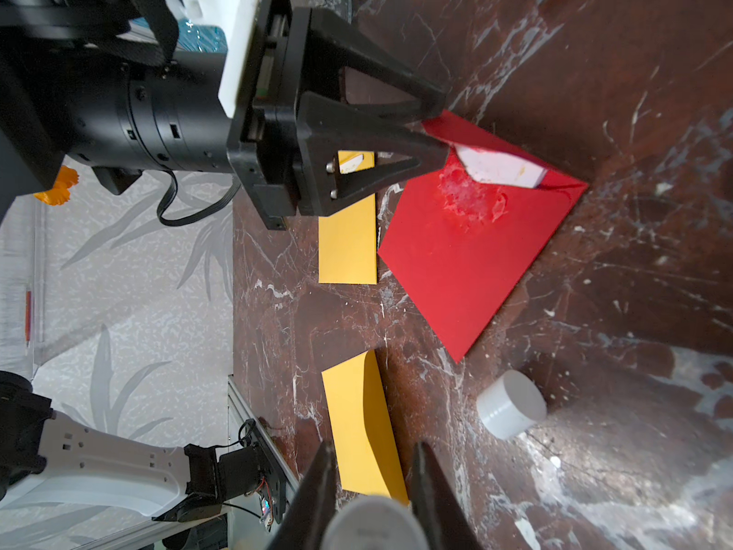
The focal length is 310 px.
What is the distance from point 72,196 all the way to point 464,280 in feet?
2.588

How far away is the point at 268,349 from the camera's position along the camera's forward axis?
0.517m

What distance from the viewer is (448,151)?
6.51 inches

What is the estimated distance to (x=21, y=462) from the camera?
0.895 feet

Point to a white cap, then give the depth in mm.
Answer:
[511,404], 139 mm

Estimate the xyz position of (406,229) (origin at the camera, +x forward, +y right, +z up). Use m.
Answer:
(0.229, 0.030, 0.031)

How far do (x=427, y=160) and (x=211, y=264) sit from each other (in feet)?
2.371

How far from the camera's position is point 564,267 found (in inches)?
5.60

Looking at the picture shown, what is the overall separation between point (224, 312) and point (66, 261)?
0.308 m

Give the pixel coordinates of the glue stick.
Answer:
(371, 525)

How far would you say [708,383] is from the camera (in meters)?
0.105

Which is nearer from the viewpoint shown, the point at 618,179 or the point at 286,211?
the point at 618,179

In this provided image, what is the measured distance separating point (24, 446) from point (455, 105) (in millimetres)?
445

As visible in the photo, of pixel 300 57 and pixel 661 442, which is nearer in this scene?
pixel 661 442

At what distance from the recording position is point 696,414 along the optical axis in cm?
10.7

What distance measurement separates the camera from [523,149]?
0.157 metres

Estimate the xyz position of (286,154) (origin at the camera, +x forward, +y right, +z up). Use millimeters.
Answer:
(153, -39, 55)

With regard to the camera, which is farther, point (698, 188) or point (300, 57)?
point (300, 57)

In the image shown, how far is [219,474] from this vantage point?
477 millimetres
